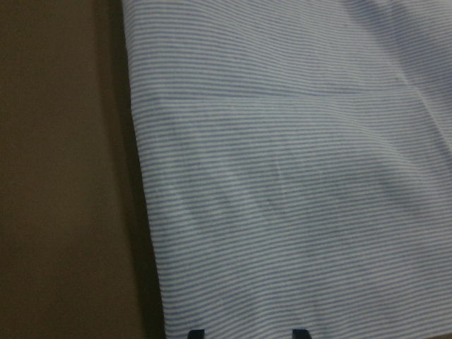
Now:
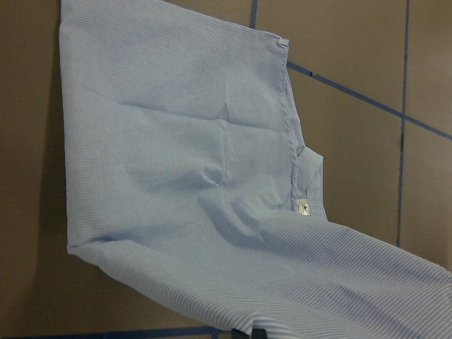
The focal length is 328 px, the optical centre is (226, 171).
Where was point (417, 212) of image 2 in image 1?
out of view
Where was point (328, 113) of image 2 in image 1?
out of view
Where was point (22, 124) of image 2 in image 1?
[99, 198]
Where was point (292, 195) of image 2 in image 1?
out of view
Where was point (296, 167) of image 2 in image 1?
out of view
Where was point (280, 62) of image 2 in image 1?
out of view
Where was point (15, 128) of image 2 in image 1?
[83, 205]
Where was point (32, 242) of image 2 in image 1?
out of view
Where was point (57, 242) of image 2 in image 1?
out of view
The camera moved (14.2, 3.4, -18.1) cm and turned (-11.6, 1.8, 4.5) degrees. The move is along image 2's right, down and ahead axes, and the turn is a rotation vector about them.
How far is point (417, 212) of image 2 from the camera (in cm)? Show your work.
Match in image 1: out of view, so can't triangulate
Estimated depth ≈ 68.8 cm
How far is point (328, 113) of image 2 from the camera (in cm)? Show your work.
Match in image 1: out of view, so can't triangulate
Estimated depth ≈ 56.5 cm
